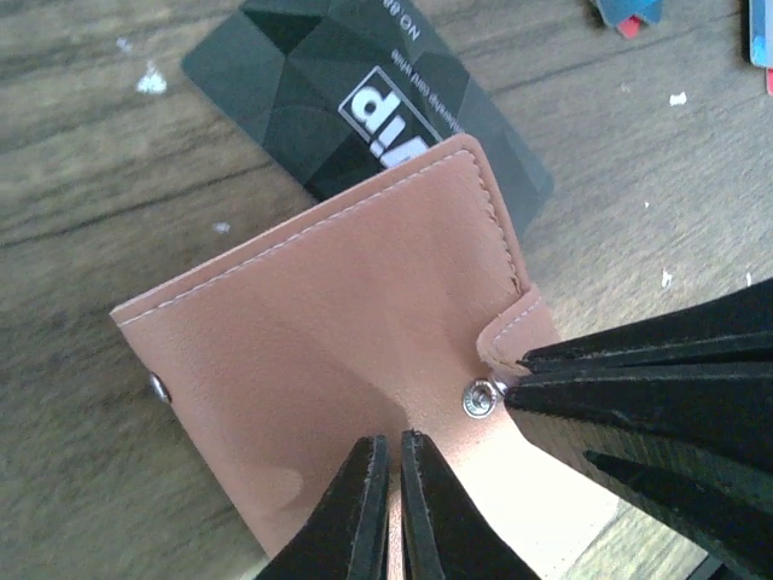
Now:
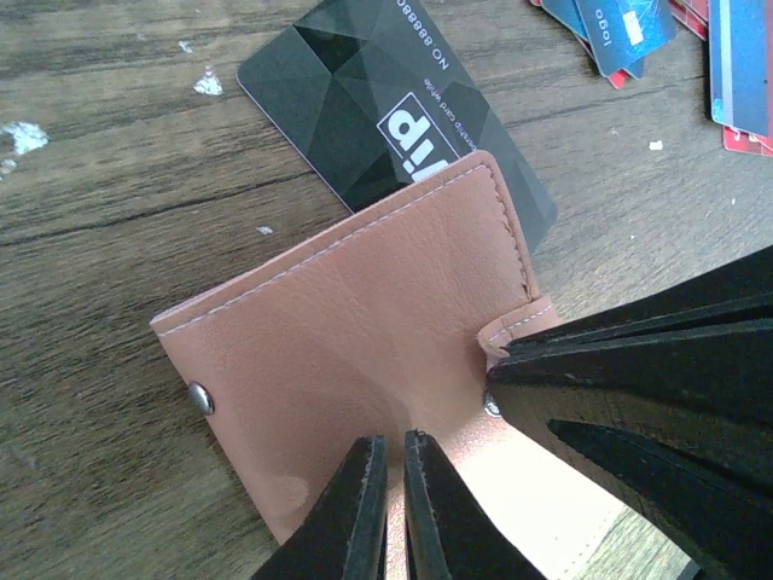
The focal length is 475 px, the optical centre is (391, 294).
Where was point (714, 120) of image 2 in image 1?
[753, 62]
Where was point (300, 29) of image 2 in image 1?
[248, 12]
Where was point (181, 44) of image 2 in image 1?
[120, 42]
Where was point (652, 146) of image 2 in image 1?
[673, 100]
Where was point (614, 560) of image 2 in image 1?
[625, 544]
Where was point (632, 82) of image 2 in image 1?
[647, 29]
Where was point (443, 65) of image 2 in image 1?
[414, 34]
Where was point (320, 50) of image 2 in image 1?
[272, 32]
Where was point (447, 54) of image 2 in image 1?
[418, 21]
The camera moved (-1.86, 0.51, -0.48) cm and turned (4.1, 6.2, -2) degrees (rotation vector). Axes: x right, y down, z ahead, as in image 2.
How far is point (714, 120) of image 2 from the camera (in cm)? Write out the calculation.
In image 1: (753, 62)
Lens distortion: small
With the camera's turn undone = (753, 62) rotated by (-4.1, -6.2, 2) degrees = (675, 128)
Parallax in x = 675 - 714 = -39 px
Pixels from centre = 675 - 391 = 284 px
Depth = (focal length × move right - pixels from centre × move ahead) / parallax = (475 × (-1.86) - 284 × (-0.48)) / (-39) = (-883.5 - (-136.32)) / (-39) = -747.18 / (-39) = 19.2 cm
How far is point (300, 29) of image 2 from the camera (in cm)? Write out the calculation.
In image 1: (248, 12)
Lens distortion: small
With the camera's turn undone = (248, 12) rotated by (-4.1, -6.2, 2) degrees = (206, 41)
Parallax in x = 206 - 300 = -94 px
Pixels from centre = 206 - 391 = -185 px
Depth = (focal length × move right - pixels from centre × move ahead) / parallax = (475 × (-1.86) - (-185) × (-0.48)) / (-94) = (-883.5 - 88.8) / (-94) = -972.3 / (-94) = 10.3 cm
